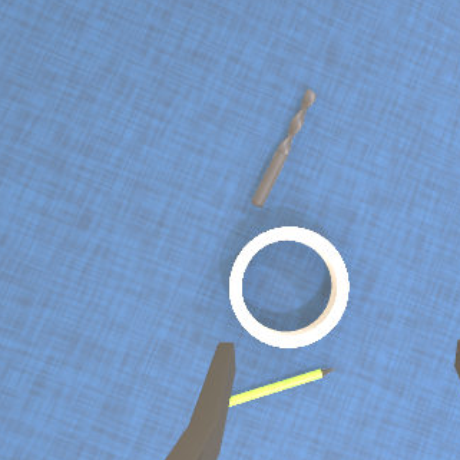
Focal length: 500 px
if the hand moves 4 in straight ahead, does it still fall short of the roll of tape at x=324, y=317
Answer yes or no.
yes

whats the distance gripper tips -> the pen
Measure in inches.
10.9

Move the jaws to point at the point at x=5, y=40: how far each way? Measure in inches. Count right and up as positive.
[-9.9, +2.6]

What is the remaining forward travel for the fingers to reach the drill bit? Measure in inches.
11.5

